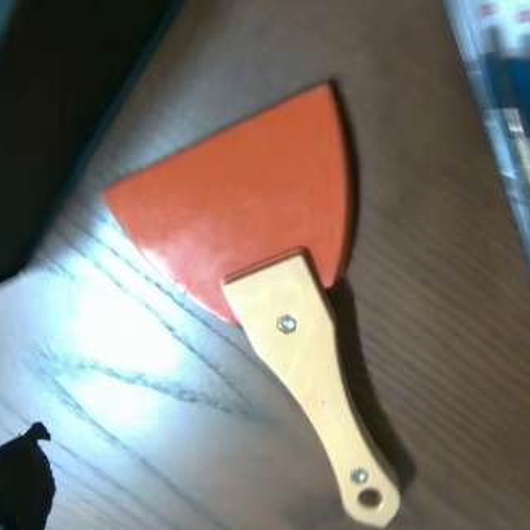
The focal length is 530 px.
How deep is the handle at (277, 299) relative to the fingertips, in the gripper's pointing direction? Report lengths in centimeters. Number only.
11.1
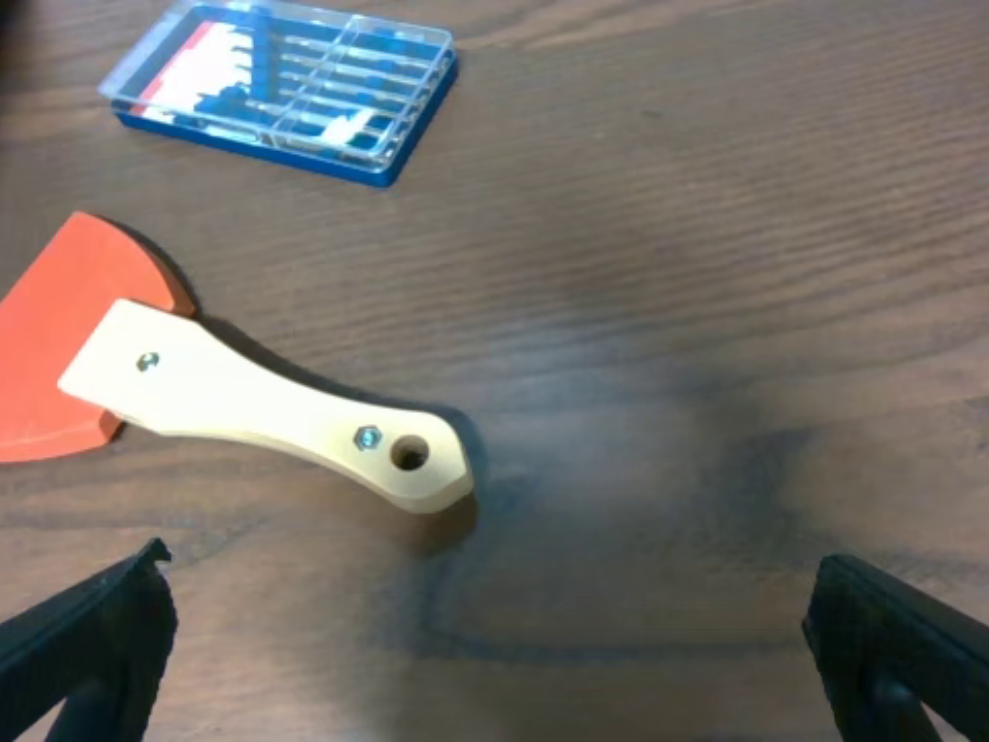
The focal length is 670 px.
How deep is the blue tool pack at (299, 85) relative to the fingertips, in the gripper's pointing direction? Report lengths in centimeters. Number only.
21.7
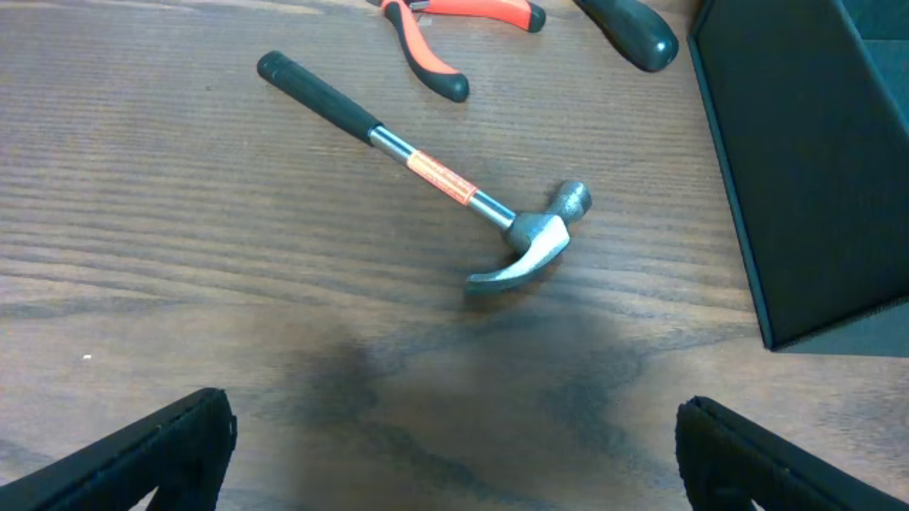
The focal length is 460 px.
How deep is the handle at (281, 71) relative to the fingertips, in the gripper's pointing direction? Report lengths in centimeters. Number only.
18.1
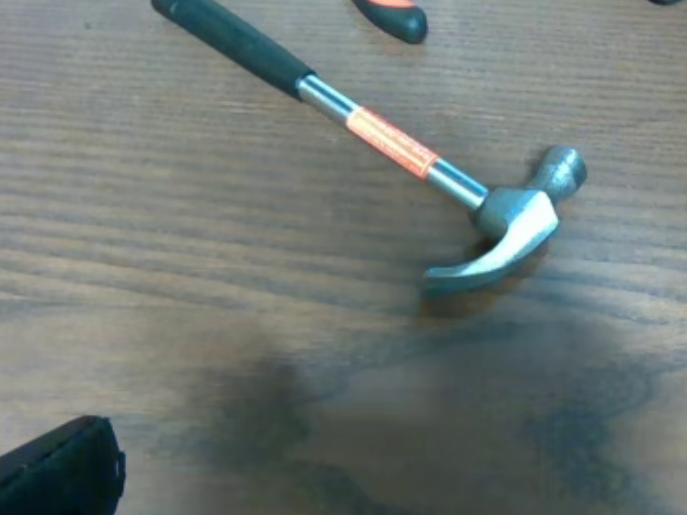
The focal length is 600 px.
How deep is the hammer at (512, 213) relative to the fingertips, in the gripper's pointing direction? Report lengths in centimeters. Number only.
9.7
